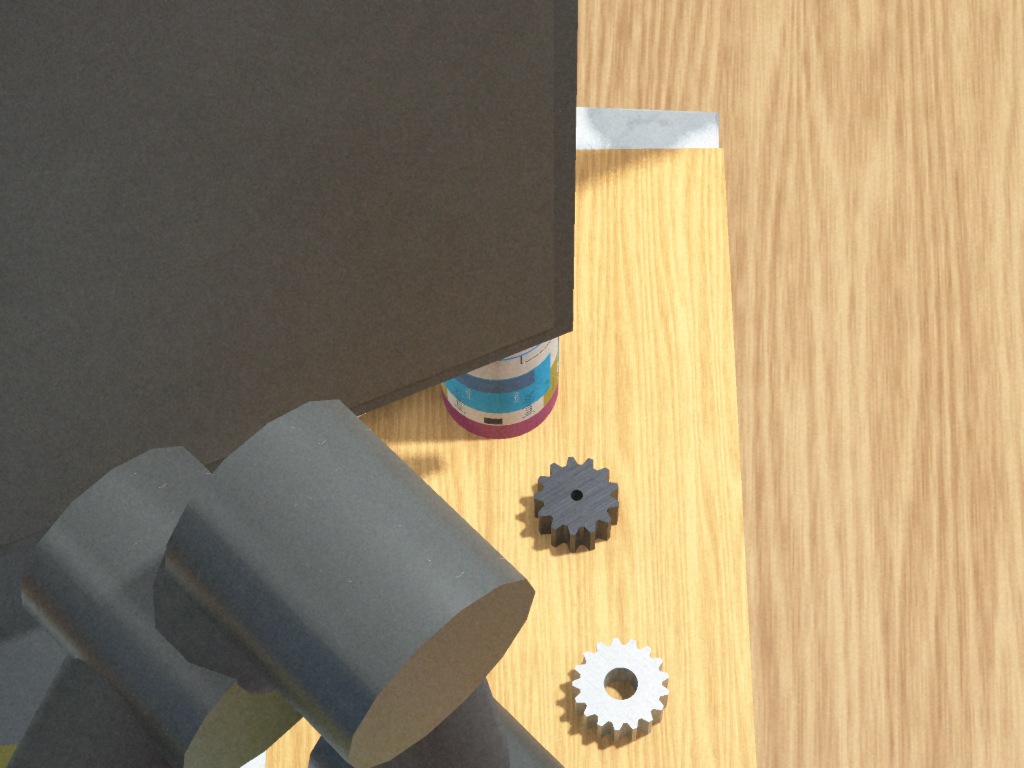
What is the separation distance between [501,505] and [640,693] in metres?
0.117

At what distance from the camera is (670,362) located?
3.596 feet

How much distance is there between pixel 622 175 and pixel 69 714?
0.554 meters

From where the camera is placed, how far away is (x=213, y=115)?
72.0cm

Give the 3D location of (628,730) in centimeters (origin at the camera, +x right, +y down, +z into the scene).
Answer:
(5.1, 15.1, 100.5)

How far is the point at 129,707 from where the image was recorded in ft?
2.137

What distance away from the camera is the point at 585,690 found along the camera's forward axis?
100.5cm

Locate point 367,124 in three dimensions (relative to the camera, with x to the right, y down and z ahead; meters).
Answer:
(-0.048, -0.086, 0.761)

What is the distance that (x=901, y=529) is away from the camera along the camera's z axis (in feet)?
5.603

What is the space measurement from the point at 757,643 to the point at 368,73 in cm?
100.3

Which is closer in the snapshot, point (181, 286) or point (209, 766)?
point (209, 766)

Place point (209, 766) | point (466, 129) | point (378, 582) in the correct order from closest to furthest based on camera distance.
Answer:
point (378, 582) → point (209, 766) → point (466, 129)

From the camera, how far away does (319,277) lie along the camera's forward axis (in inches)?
32.79

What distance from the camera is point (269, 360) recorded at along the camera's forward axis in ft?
2.854

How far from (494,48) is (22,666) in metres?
0.416

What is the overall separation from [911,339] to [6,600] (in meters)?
0.925

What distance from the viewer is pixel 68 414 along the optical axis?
0.841 meters

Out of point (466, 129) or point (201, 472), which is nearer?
point (201, 472)

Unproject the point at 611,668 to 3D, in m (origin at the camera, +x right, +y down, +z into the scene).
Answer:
(0.044, 0.125, 1.009)

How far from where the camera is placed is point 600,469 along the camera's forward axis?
3.438 feet

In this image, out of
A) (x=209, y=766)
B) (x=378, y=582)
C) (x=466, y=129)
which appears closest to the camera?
(x=378, y=582)

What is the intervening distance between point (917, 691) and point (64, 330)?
99.8 centimetres
